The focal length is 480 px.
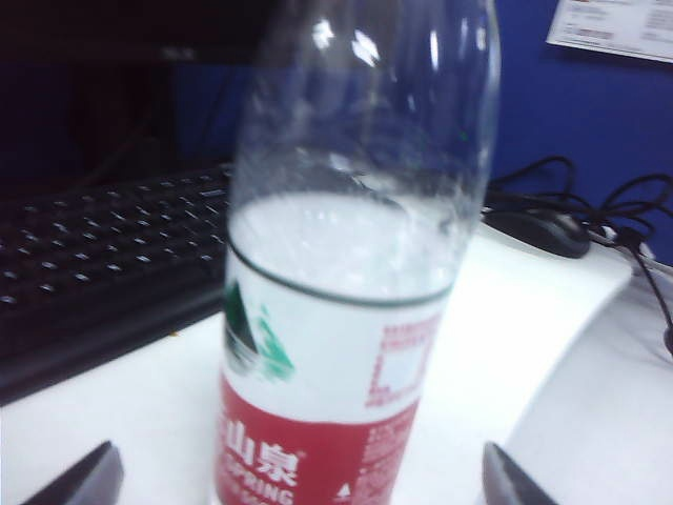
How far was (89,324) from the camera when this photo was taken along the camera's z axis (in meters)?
0.26

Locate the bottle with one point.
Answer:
(347, 315)

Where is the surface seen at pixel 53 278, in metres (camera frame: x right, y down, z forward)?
(-0.167, 0.014, 0.274)

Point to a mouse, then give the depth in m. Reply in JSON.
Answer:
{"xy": [535, 231], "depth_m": 0.481}

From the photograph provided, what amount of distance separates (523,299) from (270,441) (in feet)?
1.00

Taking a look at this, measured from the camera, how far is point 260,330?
118mm

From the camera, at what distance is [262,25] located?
1.338 feet

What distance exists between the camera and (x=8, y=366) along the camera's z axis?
0.736ft

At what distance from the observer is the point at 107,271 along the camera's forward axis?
290 millimetres

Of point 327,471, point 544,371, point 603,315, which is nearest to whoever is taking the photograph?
point 327,471

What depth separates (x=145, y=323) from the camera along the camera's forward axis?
0.27 meters

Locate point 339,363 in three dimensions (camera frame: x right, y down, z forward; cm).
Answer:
(-0.2, 2.7, 11.6)

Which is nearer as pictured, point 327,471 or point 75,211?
point 327,471

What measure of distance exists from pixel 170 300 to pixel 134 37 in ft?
0.60

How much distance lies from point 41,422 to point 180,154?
28.2 cm

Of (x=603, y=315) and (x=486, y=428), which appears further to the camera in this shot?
(x=603, y=315)

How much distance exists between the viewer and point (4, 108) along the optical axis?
1.291 feet

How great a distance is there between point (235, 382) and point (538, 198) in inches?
17.62

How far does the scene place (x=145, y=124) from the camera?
397 millimetres
